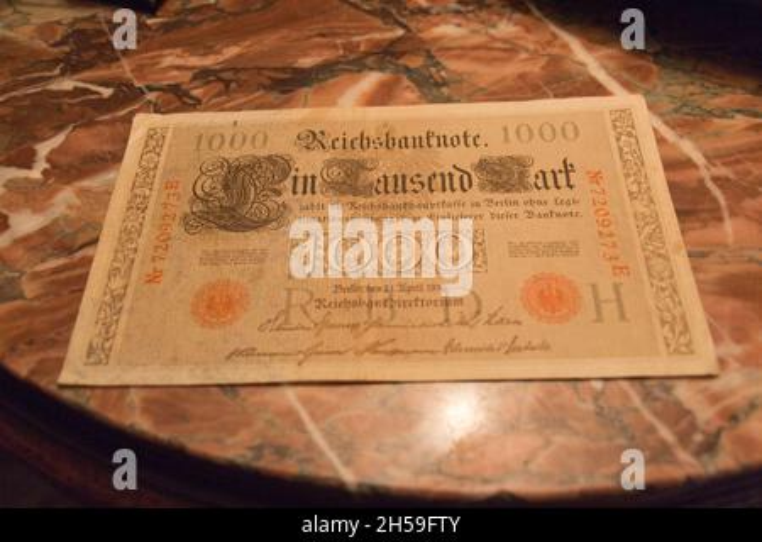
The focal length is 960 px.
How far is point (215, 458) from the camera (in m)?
0.27
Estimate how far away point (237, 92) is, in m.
0.35
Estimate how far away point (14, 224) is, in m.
0.32
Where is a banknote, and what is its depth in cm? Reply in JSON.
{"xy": [390, 248], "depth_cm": 30.4}
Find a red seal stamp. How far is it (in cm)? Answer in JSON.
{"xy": [219, 304], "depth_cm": 29.4}
